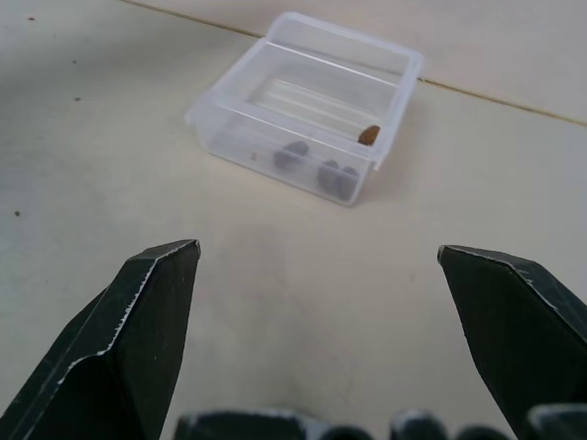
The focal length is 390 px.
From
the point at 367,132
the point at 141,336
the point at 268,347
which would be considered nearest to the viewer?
the point at 141,336

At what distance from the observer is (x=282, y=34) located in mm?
253

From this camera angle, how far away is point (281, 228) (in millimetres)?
195

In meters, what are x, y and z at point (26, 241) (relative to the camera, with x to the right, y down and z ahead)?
(-0.119, 0.010, 0.173)

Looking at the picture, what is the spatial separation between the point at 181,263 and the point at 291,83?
7.93 inches

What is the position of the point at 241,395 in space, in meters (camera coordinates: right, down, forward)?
(-0.019, 0.064, 0.143)

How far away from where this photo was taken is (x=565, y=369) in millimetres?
62

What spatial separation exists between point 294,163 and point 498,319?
0.138 m

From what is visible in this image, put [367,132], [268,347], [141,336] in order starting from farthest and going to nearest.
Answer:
[367,132]
[268,347]
[141,336]

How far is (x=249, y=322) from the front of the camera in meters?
0.161

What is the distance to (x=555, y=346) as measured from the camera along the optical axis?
2.52 inches

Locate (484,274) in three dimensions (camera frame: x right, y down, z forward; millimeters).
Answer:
(40, 11, 83)

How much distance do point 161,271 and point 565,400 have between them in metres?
0.072

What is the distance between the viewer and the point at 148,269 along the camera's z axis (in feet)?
0.237

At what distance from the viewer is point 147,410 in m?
0.066

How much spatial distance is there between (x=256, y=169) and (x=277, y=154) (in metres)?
0.019

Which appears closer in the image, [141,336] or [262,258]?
[141,336]

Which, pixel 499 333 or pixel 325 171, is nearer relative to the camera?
pixel 499 333

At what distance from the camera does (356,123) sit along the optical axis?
24.7 centimetres

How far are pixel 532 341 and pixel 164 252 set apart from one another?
0.072 m

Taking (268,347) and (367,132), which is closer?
(268,347)

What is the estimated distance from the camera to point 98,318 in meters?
0.062

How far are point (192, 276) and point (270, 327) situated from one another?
0.226 ft
